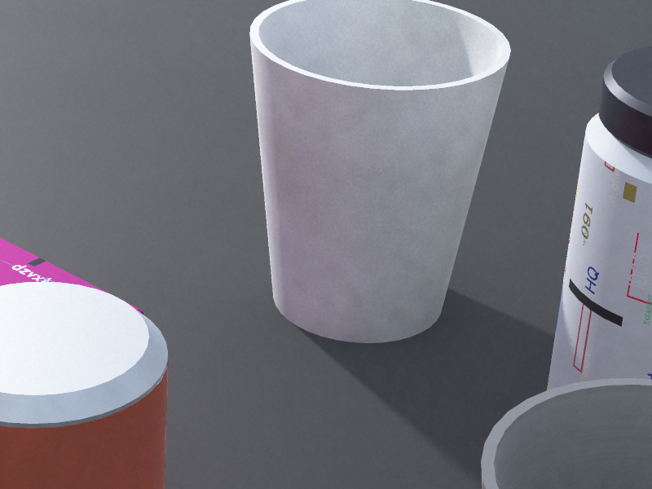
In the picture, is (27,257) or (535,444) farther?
(27,257)

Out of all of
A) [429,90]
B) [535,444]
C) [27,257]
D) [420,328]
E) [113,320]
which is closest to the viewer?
[113,320]

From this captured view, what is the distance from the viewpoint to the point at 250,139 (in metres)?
0.77

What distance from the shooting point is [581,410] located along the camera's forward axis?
0.44 m

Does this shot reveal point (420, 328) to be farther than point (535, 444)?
Yes

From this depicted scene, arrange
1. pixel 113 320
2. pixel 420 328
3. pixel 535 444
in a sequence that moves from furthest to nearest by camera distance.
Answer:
pixel 420 328 > pixel 535 444 > pixel 113 320

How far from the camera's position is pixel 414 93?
1.863 feet

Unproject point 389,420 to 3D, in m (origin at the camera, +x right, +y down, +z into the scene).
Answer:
(0.021, 0.059, 0.584)

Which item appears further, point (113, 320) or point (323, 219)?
point (323, 219)

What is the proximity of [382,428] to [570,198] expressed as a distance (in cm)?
20.0

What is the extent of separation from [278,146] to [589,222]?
131mm

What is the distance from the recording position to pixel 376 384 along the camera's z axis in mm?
603

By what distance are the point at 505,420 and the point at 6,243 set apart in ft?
0.56

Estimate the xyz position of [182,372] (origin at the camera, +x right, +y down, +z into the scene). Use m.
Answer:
(-0.049, 0.044, 0.602)

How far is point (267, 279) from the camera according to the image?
2.175ft

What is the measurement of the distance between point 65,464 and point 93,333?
0.03 m

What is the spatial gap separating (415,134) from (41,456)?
26.0 centimetres

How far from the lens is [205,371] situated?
603 millimetres

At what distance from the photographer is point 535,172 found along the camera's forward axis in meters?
0.76

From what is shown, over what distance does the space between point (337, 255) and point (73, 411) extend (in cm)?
27.0

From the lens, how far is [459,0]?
3.112ft

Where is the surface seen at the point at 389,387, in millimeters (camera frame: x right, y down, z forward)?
(22, 49, 602)

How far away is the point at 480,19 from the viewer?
628 millimetres
